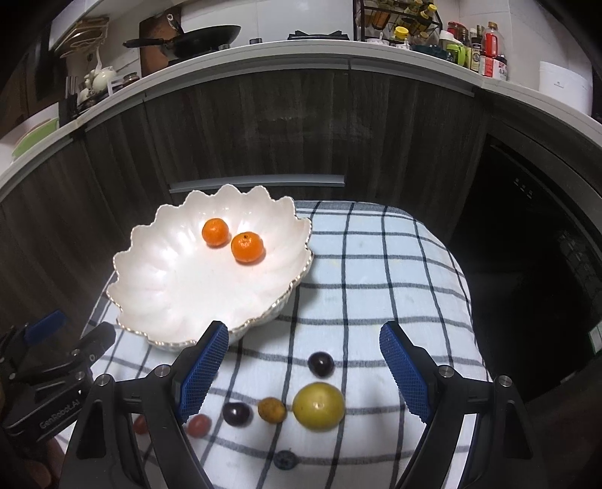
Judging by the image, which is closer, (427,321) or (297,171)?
(427,321)

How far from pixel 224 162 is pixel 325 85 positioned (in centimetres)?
36.1

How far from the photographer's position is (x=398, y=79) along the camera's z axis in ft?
1.335

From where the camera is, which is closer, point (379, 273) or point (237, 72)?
point (379, 273)

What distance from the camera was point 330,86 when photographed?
1.470 ft

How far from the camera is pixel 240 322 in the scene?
0.257 m

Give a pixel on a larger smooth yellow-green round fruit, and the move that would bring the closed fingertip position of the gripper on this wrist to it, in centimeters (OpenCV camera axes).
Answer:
(318,405), offset (1.1, 8.4, 3.4)

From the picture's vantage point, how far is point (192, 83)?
0.434m

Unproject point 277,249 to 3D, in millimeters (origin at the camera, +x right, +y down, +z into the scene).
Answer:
(-39, -15, 336)

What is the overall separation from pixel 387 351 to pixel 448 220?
30.42 inches

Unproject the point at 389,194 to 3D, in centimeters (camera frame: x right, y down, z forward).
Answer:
(26.4, -19.9, 65.7)

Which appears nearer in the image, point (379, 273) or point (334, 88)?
point (379, 273)

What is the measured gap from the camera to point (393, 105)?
46.4 centimetres

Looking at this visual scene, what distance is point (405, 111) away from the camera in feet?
1.541

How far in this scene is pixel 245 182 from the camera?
25.74 inches

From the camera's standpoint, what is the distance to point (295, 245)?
0.307 meters

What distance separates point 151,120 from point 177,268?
543mm

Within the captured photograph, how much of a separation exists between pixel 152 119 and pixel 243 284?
0.626 metres
